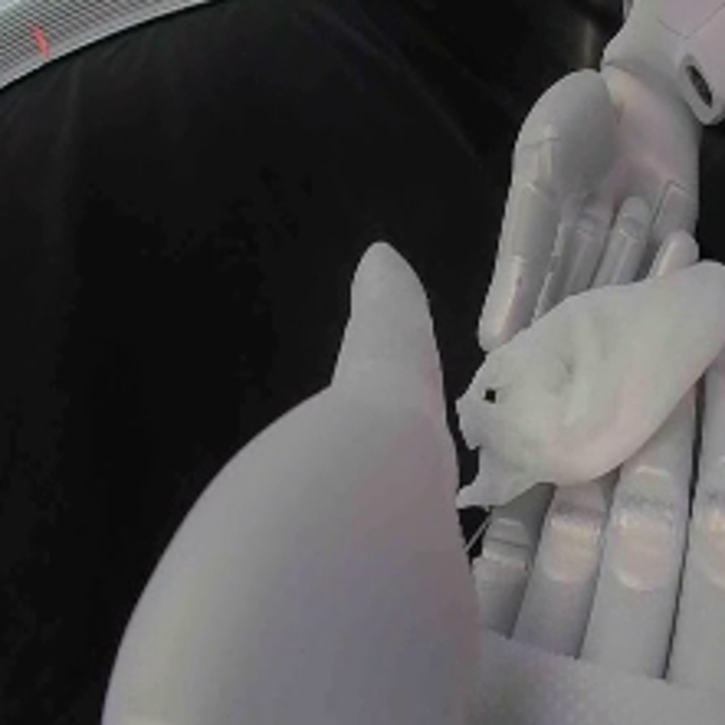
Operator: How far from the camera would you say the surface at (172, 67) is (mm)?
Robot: 1024 millimetres
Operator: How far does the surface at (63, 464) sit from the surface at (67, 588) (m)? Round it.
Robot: 0.16 metres
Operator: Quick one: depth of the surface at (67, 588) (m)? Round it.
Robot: 0.54 metres
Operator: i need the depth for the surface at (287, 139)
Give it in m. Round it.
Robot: 0.98 metres
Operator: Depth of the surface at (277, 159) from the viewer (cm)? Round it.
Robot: 95 centimetres
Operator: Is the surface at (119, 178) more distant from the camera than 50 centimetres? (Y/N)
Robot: Y
